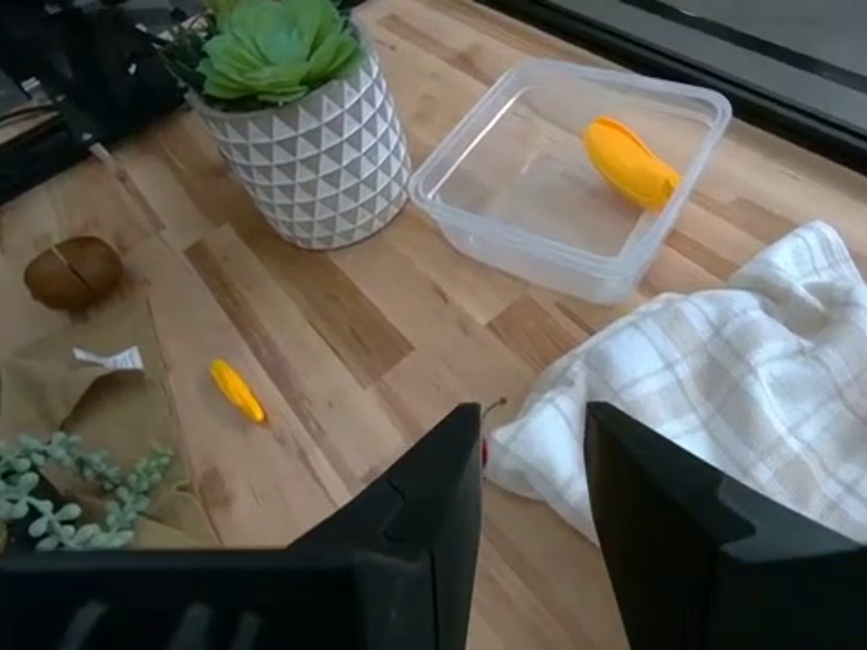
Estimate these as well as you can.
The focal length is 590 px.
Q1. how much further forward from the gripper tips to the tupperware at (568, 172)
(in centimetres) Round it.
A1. 38

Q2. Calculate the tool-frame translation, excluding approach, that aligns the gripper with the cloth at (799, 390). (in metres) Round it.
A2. right 0.15; down 0.08

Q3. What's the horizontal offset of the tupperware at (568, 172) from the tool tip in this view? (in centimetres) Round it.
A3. right 5

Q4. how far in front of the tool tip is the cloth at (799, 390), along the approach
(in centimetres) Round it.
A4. 18

